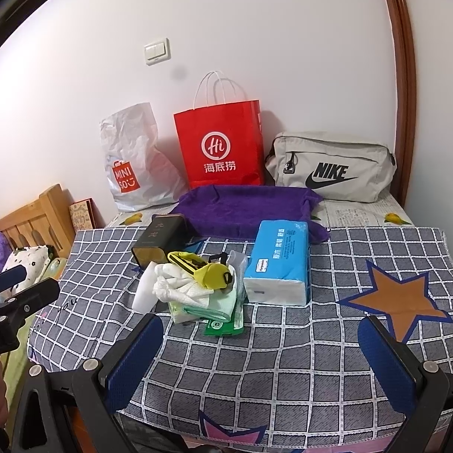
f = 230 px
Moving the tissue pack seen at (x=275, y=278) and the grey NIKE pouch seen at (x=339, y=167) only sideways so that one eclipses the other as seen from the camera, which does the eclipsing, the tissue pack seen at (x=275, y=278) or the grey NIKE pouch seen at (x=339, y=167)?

the tissue pack

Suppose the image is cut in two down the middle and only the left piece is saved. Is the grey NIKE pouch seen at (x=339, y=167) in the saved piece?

no

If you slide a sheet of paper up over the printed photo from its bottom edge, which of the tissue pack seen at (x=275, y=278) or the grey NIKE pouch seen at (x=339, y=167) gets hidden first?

the tissue pack

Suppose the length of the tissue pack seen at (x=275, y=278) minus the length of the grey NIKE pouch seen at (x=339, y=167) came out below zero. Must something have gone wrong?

no

